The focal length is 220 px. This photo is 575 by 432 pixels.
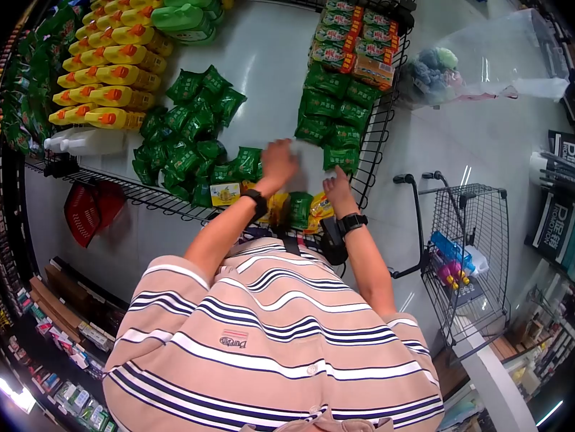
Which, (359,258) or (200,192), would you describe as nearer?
(359,258)

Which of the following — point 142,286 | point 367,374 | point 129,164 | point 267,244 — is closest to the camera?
point 367,374

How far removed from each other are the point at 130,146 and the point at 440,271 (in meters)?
1.49

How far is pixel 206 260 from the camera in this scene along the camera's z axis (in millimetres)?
348

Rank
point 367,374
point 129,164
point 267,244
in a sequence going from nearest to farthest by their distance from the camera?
point 367,374 → point 267,244 → point 129,164

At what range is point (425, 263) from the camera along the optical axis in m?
1.08

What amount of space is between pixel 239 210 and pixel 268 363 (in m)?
0.30

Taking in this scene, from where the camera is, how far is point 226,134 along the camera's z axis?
63.5 centimetres

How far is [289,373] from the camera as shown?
16.9 centimetres

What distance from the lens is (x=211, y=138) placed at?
0.63m

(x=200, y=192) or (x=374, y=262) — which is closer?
(x=374, y=262)

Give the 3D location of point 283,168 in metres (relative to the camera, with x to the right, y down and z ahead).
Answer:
(-0.009, -0.113, 0.513)

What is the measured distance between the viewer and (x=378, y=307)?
0.36m

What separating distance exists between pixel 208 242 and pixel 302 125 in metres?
0.41

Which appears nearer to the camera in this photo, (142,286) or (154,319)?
(154,319)

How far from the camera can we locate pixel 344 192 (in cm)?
51.4

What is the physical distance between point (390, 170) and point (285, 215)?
3.272ft

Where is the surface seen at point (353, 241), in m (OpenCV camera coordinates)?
(0.146, 0.055, 0.470)

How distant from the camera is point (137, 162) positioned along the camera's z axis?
605 mm

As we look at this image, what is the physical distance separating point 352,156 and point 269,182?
276mm

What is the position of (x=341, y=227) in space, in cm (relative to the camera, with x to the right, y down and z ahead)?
(12.1, 2.5, 49.0)

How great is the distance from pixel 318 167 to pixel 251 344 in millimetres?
563

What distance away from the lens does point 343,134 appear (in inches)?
23.01
